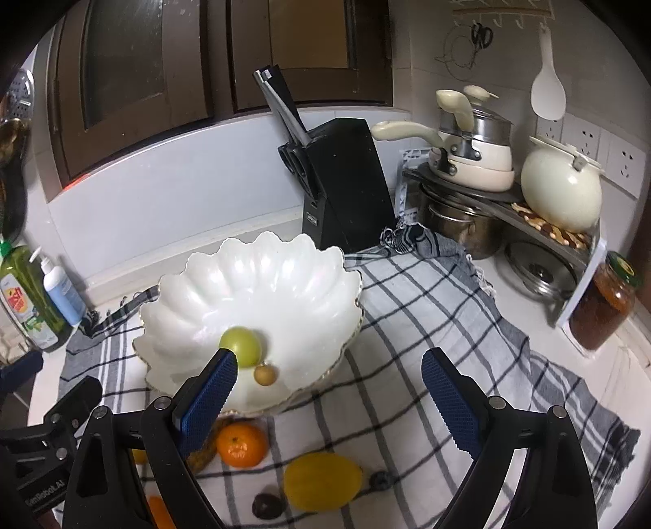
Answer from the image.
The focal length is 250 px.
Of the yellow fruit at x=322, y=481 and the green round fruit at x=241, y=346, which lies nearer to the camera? yellow fruit
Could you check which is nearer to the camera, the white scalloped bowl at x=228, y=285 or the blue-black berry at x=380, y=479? blue-black berry
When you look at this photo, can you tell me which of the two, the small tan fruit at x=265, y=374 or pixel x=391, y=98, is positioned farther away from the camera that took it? pixel x=391, y=98
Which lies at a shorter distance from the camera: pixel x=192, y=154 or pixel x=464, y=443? pixel x=464, y=443
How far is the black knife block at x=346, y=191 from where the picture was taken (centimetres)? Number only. 36.7
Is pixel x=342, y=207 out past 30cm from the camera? yes
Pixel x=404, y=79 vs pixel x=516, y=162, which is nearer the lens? pixel x=516, y=162
